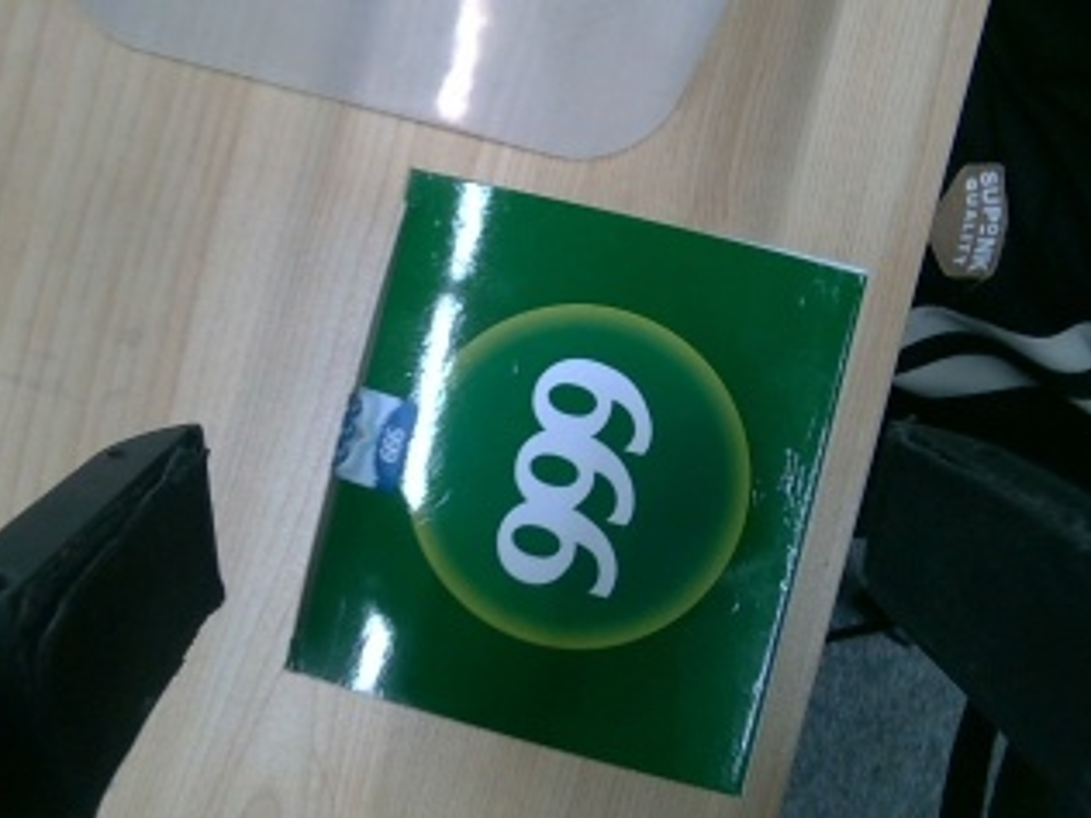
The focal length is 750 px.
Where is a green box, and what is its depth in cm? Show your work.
Location: (592, 412)
Opposite edges: (511, 732), (638, 223)
Apparent span = √((638 − 511)² + (732 − 223)²) = 525 px
Physical span ≈ 8.4 cm
Distance from the camera = focal length × physical span / apparent span = 750 × 8.4 / 525 = 12.0 cm
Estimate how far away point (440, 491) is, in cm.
12.1
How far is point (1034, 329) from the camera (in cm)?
27.0
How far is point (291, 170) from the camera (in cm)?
20.8
